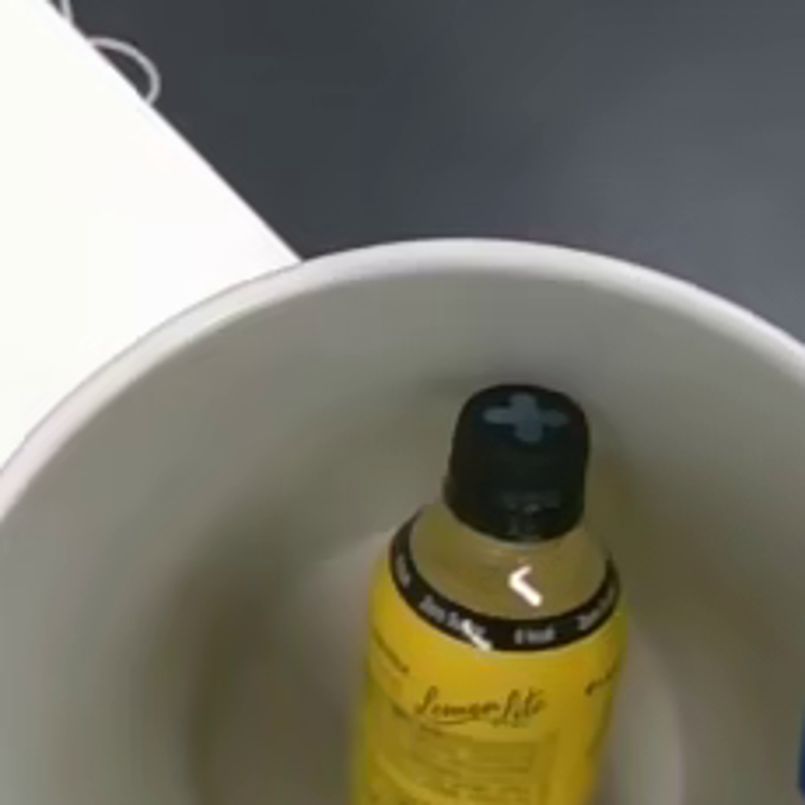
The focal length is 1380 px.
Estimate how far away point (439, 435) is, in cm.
36.1
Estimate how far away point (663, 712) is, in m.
0.438
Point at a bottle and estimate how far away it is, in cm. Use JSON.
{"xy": [488, 771], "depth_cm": 32.3}
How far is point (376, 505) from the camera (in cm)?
43.1
